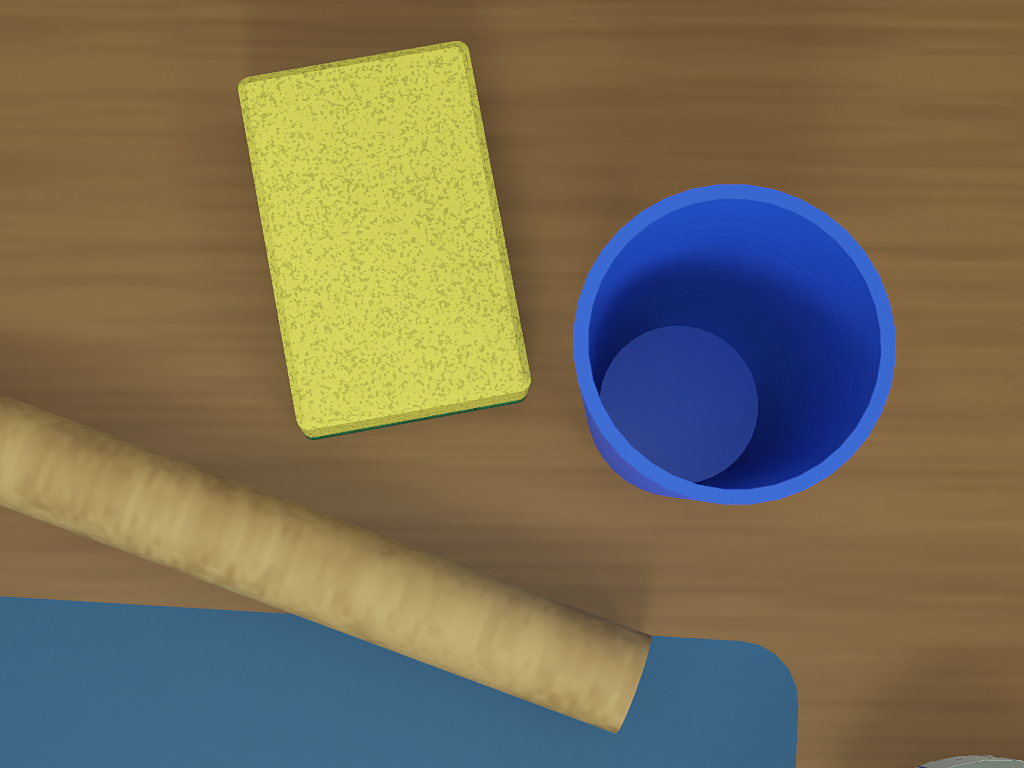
Of the surface at column 719, row 185 and the surface at column 978, row 673, the lower depth value goes to the surface at column 719, row 185.
In the real scene, the surface at column 719, row 185 and the cup at column 732, row 346 are separated by 11 centimetres, point to point.
From the viewpoint of this photo, the sponge at column 384, row 240 is 54 centimetres away.
Along the camera's viewing axis, the surface at column 424, row 6 is 58 centimetres out.
